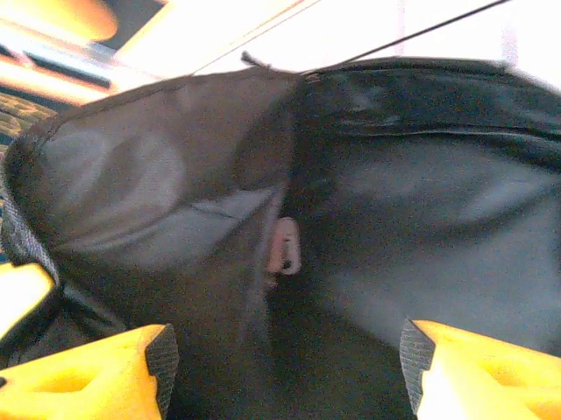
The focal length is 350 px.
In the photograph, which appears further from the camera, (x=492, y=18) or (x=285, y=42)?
(x=285, y=42)

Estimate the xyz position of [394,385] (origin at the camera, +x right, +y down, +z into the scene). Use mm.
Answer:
(96, 145, 290)

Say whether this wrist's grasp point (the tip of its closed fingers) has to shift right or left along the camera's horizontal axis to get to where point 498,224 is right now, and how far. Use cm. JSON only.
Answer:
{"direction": "right", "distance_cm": 16.3}

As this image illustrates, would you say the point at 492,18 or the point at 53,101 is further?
the point at 53,101

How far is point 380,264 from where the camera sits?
12.52 inches

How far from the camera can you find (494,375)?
7.1 cm

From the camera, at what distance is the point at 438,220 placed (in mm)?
287

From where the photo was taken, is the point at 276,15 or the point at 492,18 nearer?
the point at 492,18

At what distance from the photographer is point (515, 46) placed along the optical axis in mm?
286

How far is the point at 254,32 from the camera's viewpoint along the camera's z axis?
1.782 ft

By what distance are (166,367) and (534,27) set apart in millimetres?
357

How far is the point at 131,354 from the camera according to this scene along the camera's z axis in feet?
0.237

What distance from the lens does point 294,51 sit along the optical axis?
1.555 feet

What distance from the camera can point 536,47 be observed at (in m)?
0.275

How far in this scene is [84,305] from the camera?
0.578 ft

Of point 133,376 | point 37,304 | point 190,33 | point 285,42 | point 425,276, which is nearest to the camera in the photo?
point 133,376

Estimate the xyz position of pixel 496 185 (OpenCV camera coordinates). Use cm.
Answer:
(16.5, -2.1, 26.1)

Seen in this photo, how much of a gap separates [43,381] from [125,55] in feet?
2.448

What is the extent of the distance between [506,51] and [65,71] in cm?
70.3

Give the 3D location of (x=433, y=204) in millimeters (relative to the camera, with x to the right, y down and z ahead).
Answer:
(129, -8, 291)

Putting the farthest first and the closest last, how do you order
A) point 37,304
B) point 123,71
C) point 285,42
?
point 123,71 > point 285,42 > point 37,304

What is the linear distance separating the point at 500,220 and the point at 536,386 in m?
0.232

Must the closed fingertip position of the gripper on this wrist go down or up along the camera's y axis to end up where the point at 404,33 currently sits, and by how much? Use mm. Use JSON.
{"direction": "up", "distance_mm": 223}

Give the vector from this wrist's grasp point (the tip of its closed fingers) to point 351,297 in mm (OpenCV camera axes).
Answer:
(66, 45, 238)

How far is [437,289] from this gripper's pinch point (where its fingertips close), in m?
0.229

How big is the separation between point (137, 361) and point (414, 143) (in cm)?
28.9
